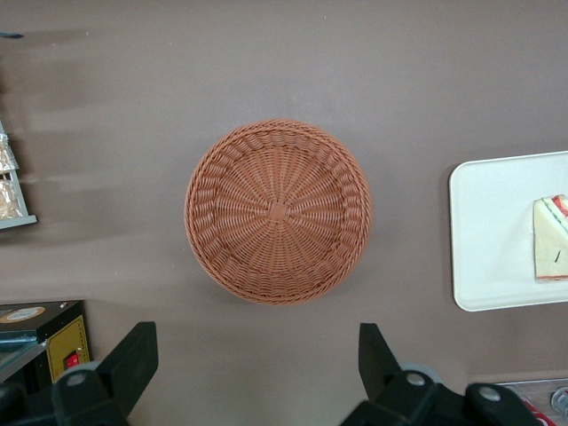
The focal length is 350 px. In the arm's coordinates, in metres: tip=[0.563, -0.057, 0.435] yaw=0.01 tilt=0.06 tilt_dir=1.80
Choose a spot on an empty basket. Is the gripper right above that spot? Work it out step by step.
Empty basket: at (277, 212)
Going straight down, the gripper lands at: (281, 220)
Gap right in the picture ≈ -0.006 m
Gap up in the picture ≈ 0.014 m
Picture right, in the arm's axes = (cos(yaw), sin(yaw)) = (cos(0.01), sin(0.01)) = (1.000, 0.010)
Picture up, in the arm's axes = (-sin(yaw), cos(yaw)) = (-0.010, 1.000)
Move = gap right · picture right + gap up · picture up = -0.006 · (1.000, 0.010) + 0.014 · (-0.010, 1.000) = (-0.006, 0.014) m
Target = tip + move = (0.563, -0.057) + (-0.006, 0.014) = (0.557, -0.043) m
Length of the move = √((-0.006)² + 0.014²) = 0.015 m
Lined up (within 0.02 m)? 0.015 < 0.02, so yes
